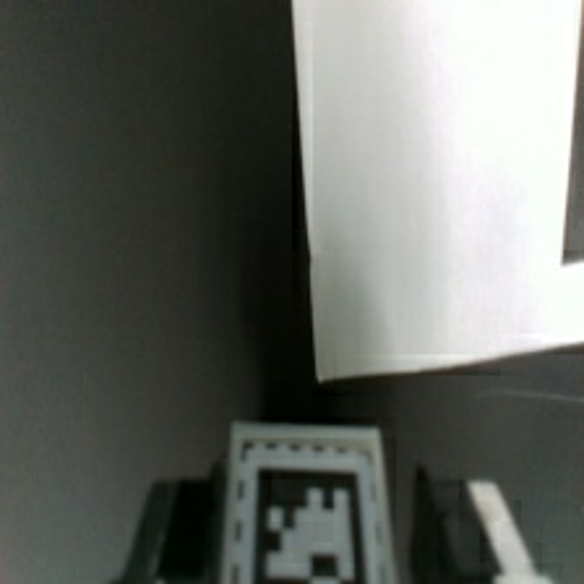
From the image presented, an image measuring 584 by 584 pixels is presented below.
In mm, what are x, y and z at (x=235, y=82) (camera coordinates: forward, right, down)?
(80, -12, -22)

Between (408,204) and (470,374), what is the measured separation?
2.7 centimetres

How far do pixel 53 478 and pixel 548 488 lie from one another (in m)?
0.121

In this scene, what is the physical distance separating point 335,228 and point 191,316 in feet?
0.110

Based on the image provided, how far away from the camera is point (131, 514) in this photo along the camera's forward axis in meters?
0.104

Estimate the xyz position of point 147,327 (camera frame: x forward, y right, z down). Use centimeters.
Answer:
(9.2, -3.3, 0.5)

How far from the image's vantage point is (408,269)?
0.287ft

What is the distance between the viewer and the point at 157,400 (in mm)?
97

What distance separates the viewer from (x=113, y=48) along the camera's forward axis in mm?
80

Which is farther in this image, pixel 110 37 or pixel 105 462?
pixel 105 462

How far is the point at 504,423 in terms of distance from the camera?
0.312 feet

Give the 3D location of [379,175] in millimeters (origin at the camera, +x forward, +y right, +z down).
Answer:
(83, 17, -13)

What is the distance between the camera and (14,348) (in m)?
0.095

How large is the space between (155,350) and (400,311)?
5.5cm

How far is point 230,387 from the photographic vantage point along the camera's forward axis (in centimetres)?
9.5

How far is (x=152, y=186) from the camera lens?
8.5 centimetres

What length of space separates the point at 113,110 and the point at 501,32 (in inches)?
2.95

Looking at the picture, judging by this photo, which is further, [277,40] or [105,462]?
[105,462]

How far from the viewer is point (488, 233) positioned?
0.280 ft

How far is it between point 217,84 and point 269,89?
0.010 metres
